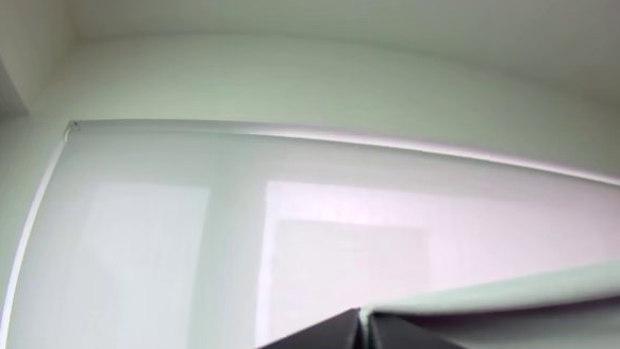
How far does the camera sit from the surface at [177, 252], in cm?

The camera is 72 centimeters from the surface at [177, 252].

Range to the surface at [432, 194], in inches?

It's roughly 31 inches from the lens.

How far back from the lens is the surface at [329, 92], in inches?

About 38 inches.

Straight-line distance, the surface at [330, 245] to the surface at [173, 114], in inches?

I get 21 inches.

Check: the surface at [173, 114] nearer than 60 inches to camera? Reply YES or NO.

YES

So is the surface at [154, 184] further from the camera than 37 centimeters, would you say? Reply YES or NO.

YES

